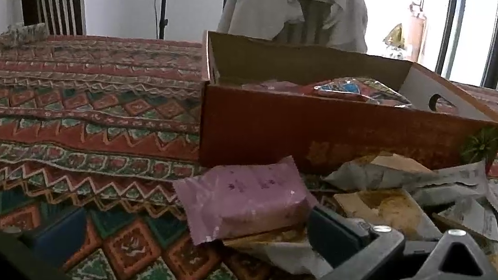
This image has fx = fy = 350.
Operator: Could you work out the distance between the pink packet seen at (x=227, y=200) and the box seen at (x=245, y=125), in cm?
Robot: 7.1 centimeters
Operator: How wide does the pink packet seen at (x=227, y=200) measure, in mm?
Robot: 81 millimeters
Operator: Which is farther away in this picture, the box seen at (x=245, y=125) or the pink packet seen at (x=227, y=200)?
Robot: The box
